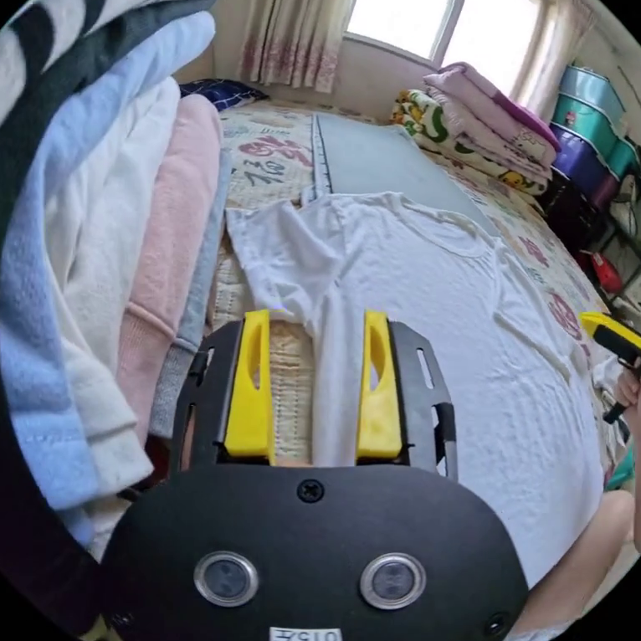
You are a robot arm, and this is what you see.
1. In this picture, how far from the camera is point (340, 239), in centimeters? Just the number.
33
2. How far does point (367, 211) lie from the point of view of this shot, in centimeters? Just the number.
39
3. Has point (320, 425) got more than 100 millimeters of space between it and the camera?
yes
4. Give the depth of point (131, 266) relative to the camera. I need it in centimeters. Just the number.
9
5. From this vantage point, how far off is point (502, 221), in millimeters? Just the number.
650
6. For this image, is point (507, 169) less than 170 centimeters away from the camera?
yes
